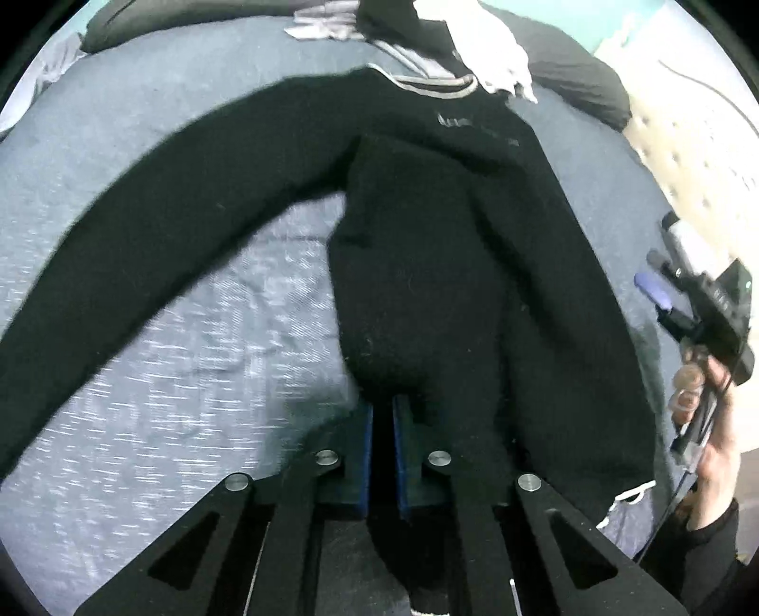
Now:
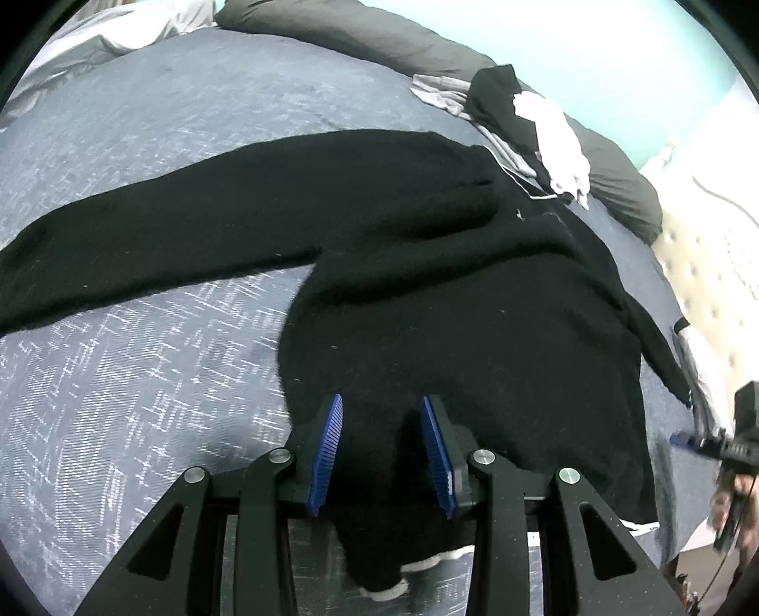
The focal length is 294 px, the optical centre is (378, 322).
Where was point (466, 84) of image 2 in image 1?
[354, 3]
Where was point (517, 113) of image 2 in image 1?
[421, 16]
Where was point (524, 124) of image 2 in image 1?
[432, 26]
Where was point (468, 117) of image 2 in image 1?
[362, 36]
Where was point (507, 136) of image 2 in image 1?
[413, 43]
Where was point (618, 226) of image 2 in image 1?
[579, 115]
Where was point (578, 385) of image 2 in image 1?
[500, 376]
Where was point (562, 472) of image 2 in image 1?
on the gripper
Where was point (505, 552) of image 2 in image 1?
on the gripper
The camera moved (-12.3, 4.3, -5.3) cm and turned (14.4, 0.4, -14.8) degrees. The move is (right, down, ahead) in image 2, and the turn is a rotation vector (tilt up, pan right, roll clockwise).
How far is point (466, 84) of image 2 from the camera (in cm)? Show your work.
Match in image 1: (354, 3)
Lens distortion: too large to triangulate
Depth by eye ≈ 58.1 cm
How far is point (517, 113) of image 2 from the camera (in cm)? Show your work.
Match in image 1: (421, 16)
Lens distortion: too large to triangulate
Depth by eye ≈ 54.6 cm
